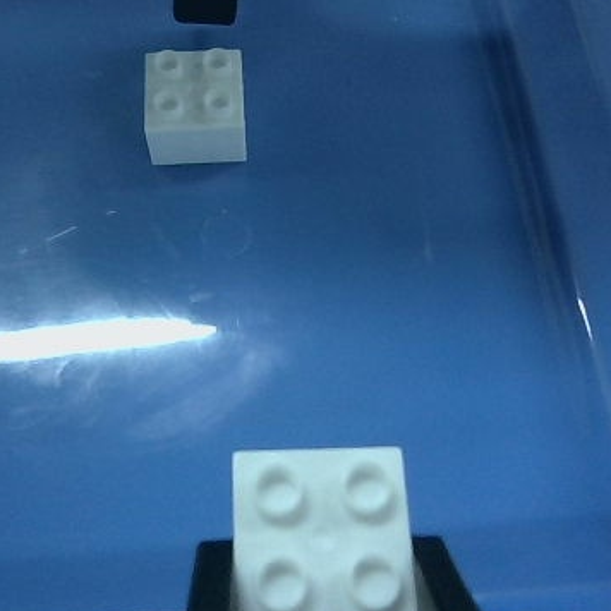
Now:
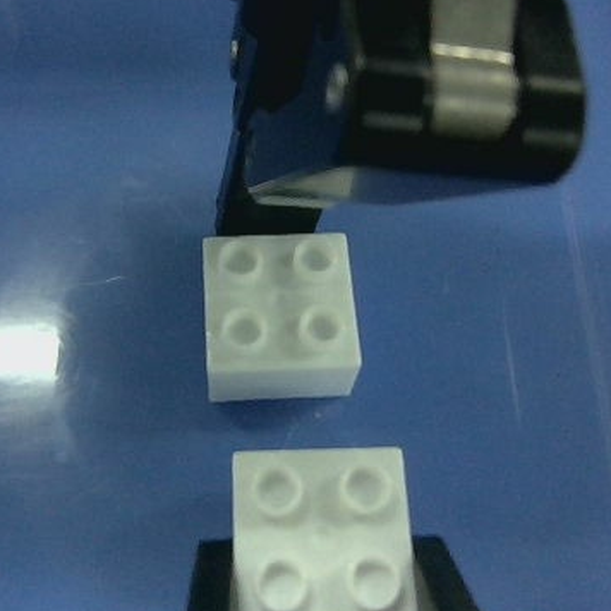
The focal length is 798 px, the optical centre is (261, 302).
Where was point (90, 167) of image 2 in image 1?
[57, 68]
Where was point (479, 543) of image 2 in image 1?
[336, 286]
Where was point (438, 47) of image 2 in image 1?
moved
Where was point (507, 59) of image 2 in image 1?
moved
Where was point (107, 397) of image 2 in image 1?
[79, 215]
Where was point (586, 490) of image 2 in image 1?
[409, 248]
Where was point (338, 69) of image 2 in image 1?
moved
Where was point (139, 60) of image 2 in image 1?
out of view
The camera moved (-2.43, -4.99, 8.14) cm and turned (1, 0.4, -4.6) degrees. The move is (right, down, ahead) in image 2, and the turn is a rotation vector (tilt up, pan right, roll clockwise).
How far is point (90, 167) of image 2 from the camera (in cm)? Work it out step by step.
Match in image 1: (57, 68)
Lens distortion: small
Without the rotation = (57, 68) rotated by (-1, -0.4, 4.6) degrees = (71, 67)
Shift in y = 67 − 167 = -100 px
Pixels from centre = 67 − 302 = -235 px
Depth = (focal length × move down − pixels from centre × move ahead) ÷ shift = (798 × (-4.99) − (-235) × 8.14) ÷ (-100) = (-3982.02 − (-1912.9)) ÷ (-100) = -2069.12 ÷ (-100) = 20.7 cm
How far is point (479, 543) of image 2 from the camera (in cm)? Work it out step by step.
Match in image 1: (336, 286)
Lens distortion: small
Without the rotation = (336, 286) rotated by (-1, -0.4, 4.6) degrees = (331, 306)
Shift in y = 306 − 543 = -237 px
Pixels from centre = 306 − 302 = 4 px
Depth = (focal length × move down − pixels from centre × move ahead) ÷ shift = (798 × (-4.99) − 4 × 8.14) ÷ (-237) = (-3982.02 − 32.56) ÷ (-237) = -4014.58 ÷ (-237) = 16.9 cm
